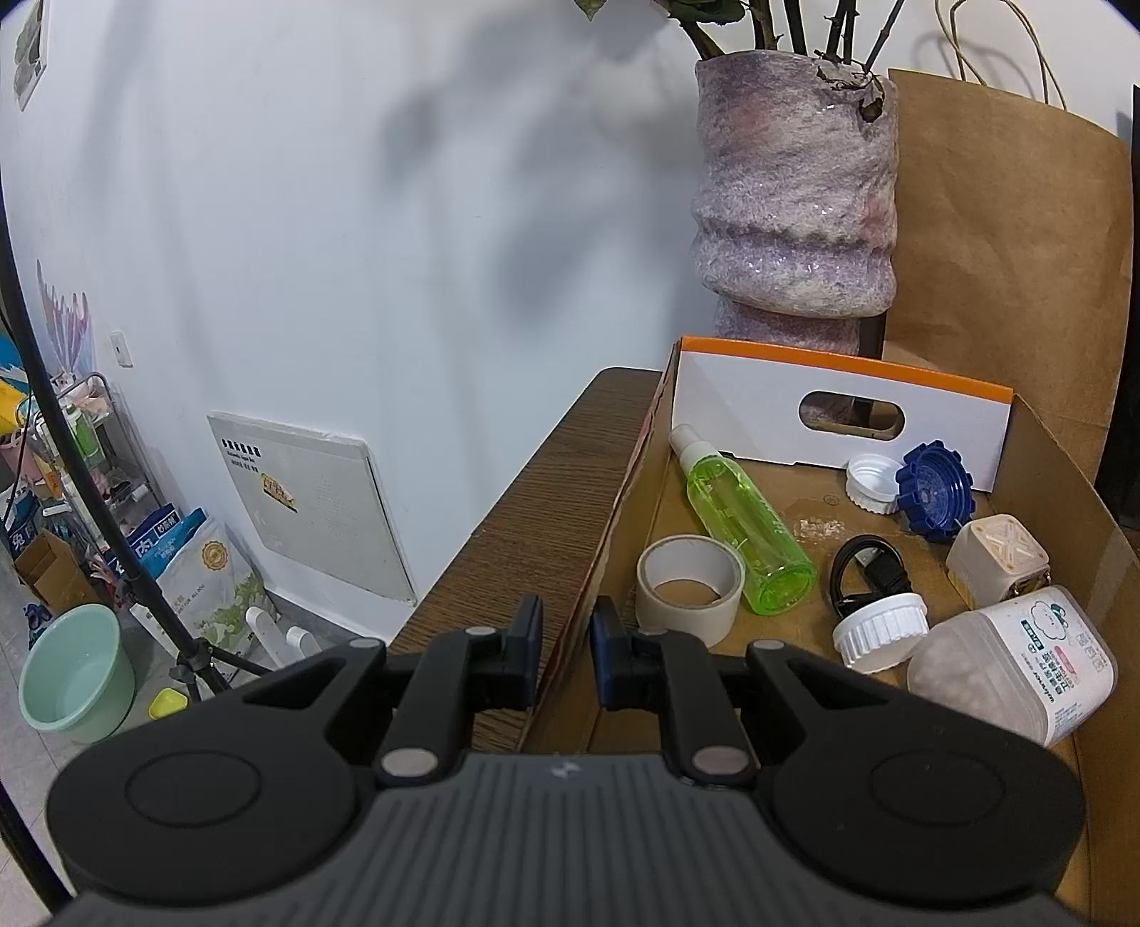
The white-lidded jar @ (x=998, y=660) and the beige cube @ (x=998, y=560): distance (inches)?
Estimated: 3.3 in.
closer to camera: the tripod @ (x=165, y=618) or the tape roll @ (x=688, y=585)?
The tape roll sits closer.
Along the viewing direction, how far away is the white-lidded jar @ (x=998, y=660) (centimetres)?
Around 12.9 cm.
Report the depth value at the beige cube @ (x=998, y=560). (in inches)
It's roughly 7.4 in from the lens.
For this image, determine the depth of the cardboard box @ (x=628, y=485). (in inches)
7.7 in or so.
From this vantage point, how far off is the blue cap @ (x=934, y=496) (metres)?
Depth: 0.242 m.
